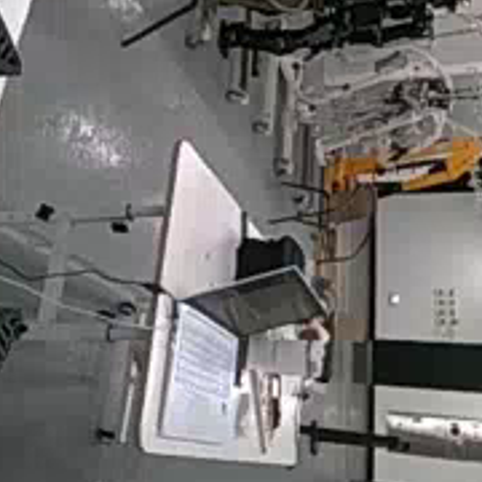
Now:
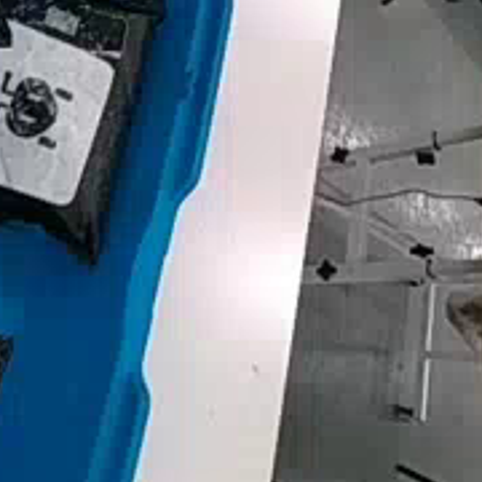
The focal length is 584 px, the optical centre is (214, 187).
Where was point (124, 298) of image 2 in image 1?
out of view
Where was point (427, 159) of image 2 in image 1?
[120, 228]
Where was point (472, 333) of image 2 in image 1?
hidden
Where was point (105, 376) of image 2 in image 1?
out of view
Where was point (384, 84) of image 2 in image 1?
[116, 122]
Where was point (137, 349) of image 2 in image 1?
out of view
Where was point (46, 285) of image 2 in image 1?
out of view
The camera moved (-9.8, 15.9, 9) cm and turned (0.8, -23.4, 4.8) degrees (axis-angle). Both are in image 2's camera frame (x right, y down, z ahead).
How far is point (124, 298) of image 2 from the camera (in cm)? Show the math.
In image 1: out of view, so can't triangulate
Depth by eye ≈ 23.2 cm
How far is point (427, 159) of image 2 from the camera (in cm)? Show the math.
In image 1: (120, 228)
Lens distortion: small
With the camera's turn undone = (120, 228) rotated by (-0.8, 23.4, -4.8) degrees = (366, 235)
Parallax in y = 235 - 159 = 76 px
Pixels from centre = 235 - 187 = 48 px
Depth = (focal length · move down - pixels from centre · move ahead) / parallax = (584 · 15.9 - 48 · 9) / 76 = (9285.6 - 432) / 76 = 8853.6 / 76 = 116.5 cm
